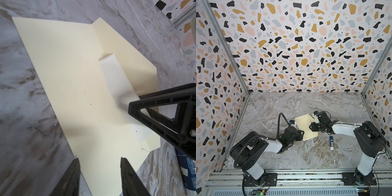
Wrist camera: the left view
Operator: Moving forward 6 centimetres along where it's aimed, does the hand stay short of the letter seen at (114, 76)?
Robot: Yep.
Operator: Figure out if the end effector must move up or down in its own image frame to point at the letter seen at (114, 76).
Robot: Up.
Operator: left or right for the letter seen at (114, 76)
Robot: Right.
